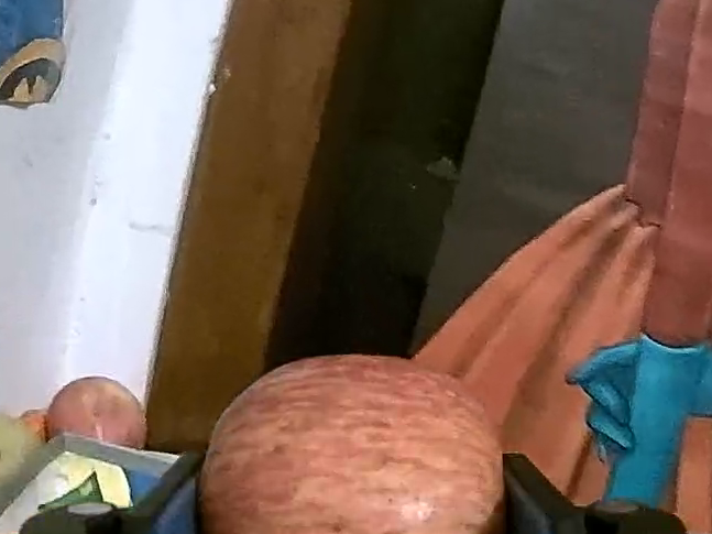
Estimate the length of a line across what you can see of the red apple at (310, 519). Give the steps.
Physical size ≈ 4.9 cm
Endpoints: (201, 526), (503, 507)
Size in pixels = √((503 − 201)² + (526 − 507)²) = 303 px
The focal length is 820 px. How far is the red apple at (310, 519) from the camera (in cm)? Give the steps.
Distance from the camera = focal length × physical size / size in pixels = 820 × 4.9 / 303 = 13.3 cm
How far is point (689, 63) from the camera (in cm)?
70.3
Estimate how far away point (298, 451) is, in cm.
12.4
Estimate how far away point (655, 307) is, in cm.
75.2
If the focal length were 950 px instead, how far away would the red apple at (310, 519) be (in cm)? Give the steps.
Distance from the camera = focal length × physical size / size in pixels = 950 × 4.9 / 303 = 15.4 cm
